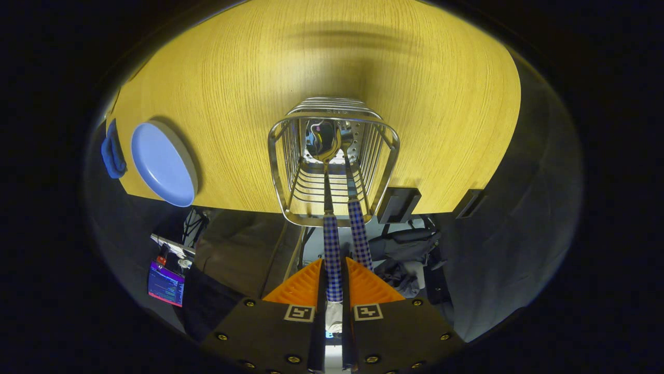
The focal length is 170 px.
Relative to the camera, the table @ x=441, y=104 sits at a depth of 6.0 inches.
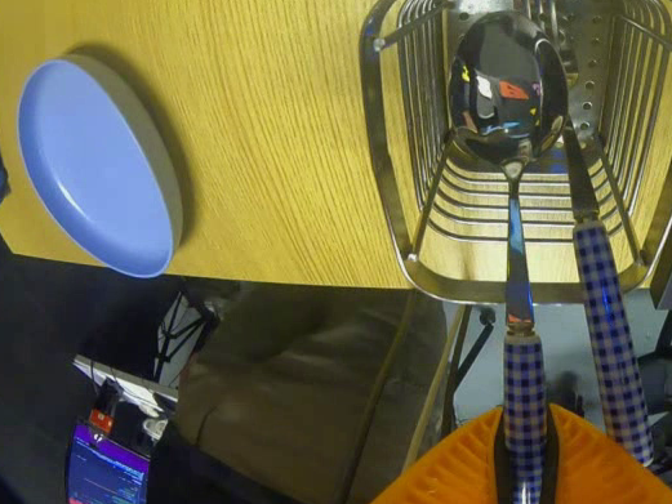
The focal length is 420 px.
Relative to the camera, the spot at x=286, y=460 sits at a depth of 13.7 inches.
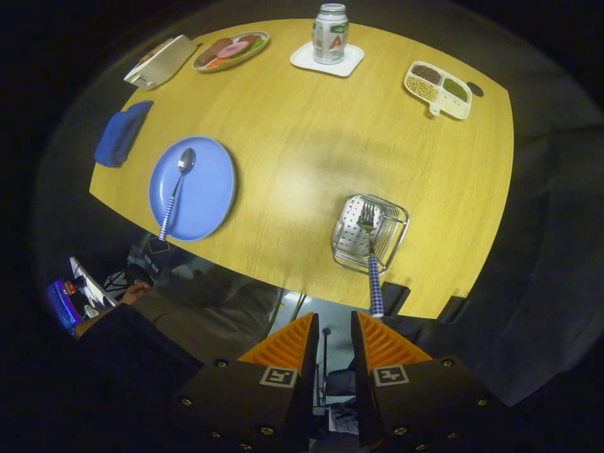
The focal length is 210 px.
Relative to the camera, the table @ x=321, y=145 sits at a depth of 12.8 inches.
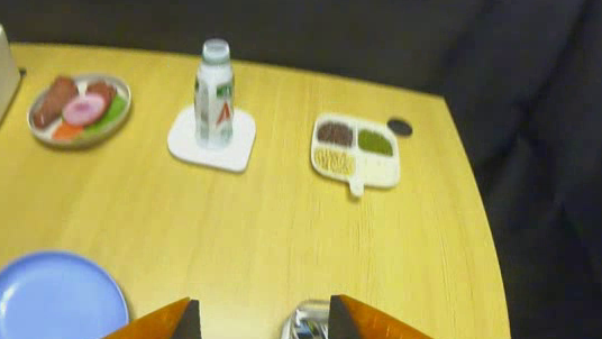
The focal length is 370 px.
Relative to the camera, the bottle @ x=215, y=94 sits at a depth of 19.2 inches.
